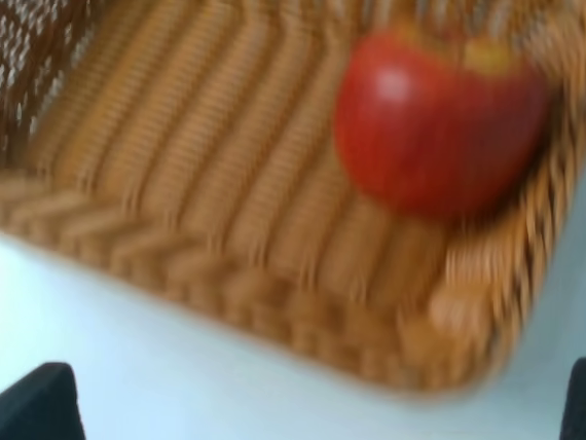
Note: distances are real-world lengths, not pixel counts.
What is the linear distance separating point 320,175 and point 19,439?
0.221 metres

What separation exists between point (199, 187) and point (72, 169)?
0.072m

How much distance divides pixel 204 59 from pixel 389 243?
14.2 cm

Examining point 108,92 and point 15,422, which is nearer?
point 15,422

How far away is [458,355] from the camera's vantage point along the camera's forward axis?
9.19 inches

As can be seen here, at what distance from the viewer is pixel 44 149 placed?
0.343 meters

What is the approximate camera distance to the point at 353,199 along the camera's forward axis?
1.001 ft

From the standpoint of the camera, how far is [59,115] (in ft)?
1.135

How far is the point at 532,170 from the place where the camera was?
0.253 metres

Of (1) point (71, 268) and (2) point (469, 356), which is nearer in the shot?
(2) point (469, 356)

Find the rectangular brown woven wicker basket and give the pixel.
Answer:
[227, 269]

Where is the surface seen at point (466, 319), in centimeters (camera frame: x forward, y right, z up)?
(24.3, 6.7, -3.9)

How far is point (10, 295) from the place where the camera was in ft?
1.038

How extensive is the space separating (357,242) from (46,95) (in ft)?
0.627

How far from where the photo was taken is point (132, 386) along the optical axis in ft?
0.980

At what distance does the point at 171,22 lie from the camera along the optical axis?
34.9 cm

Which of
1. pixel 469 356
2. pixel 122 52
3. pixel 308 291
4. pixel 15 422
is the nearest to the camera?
pixel 15 422

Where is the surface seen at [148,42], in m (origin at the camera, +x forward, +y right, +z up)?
(0.349, -0.080, 0.098)
